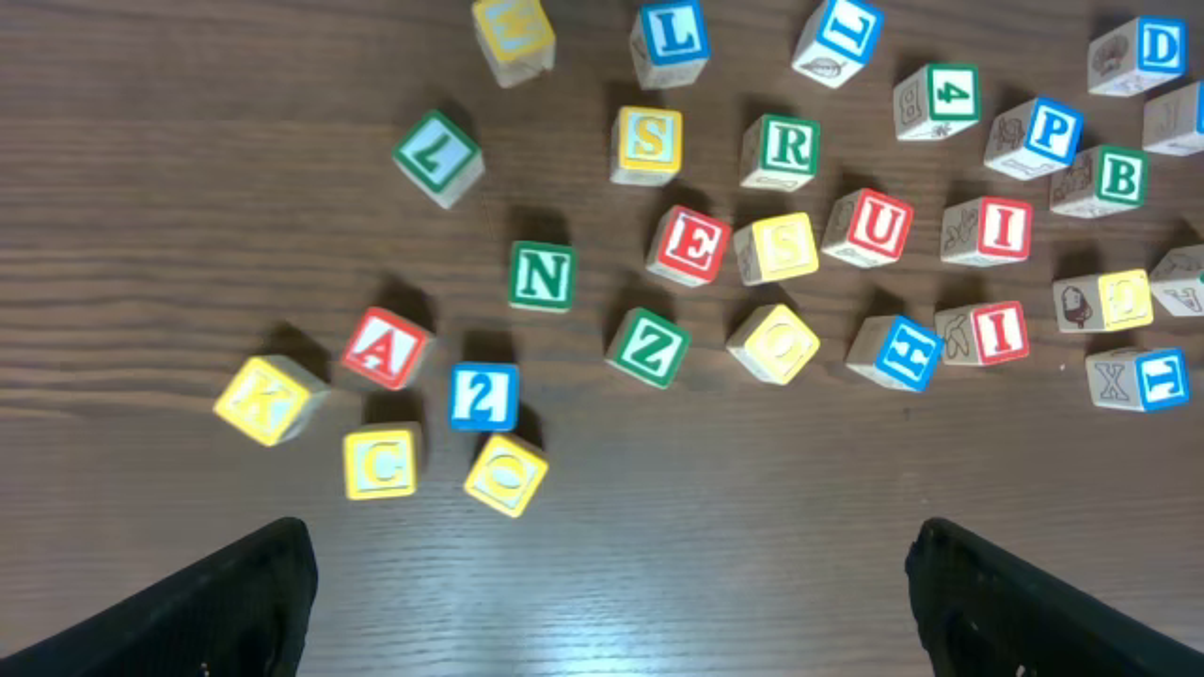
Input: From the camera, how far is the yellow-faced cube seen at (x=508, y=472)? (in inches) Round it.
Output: Approximately 11 in.
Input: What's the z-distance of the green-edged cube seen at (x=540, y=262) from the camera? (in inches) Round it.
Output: Approximately 11 in.
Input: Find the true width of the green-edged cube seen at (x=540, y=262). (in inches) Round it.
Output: Approximately 1 in.
